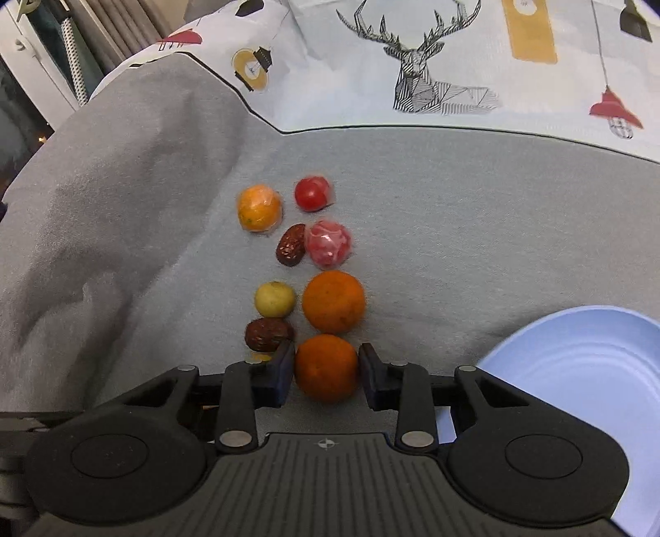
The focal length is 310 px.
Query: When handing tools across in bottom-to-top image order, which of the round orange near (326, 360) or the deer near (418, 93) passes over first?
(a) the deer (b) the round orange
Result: (b)
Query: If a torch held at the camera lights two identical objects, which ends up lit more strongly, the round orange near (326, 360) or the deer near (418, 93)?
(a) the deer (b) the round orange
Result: (b)
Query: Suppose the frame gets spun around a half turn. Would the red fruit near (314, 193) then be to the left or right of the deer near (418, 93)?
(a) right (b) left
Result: (a)
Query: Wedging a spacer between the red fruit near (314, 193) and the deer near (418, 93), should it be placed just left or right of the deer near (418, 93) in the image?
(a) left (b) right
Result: (a)
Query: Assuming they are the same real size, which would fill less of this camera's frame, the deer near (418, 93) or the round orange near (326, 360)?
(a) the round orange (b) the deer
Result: (b)
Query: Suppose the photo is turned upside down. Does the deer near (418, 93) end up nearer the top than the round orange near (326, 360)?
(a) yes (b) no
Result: (b)
